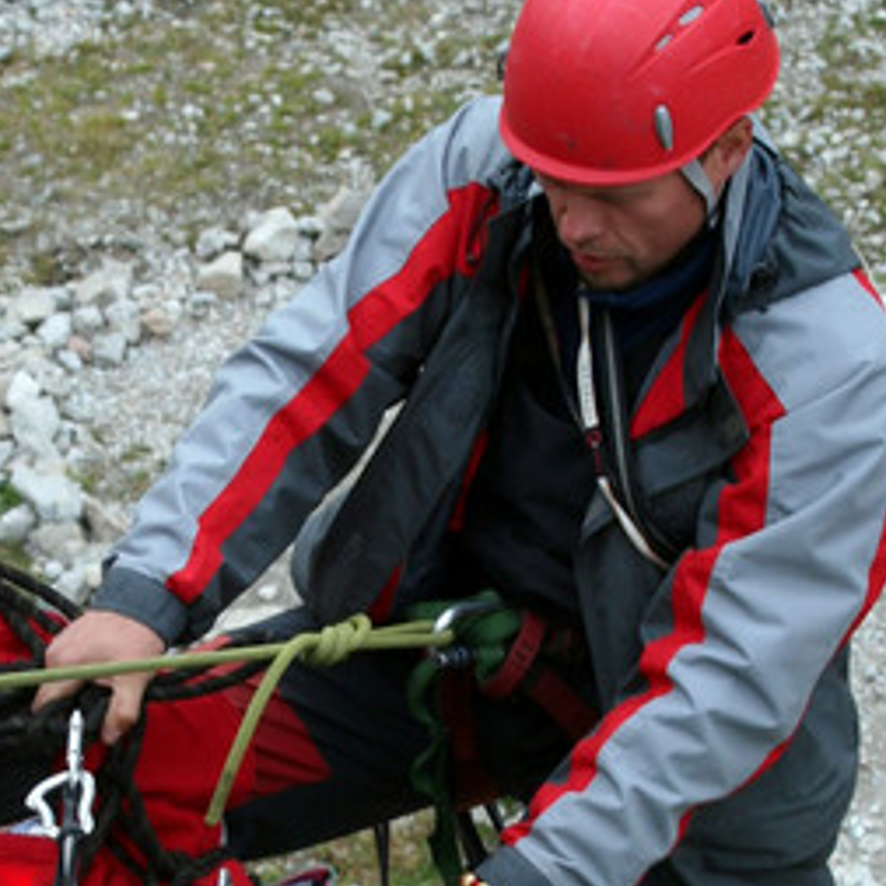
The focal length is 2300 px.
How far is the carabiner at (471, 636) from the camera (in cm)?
423.0
